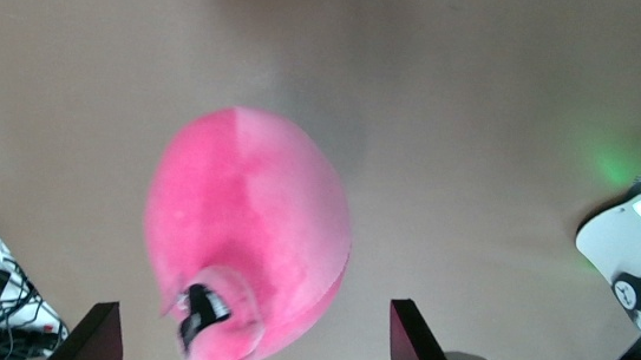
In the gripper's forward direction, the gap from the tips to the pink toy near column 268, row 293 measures 0.13m.
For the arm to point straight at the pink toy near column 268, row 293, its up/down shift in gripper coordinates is 0.06m down.
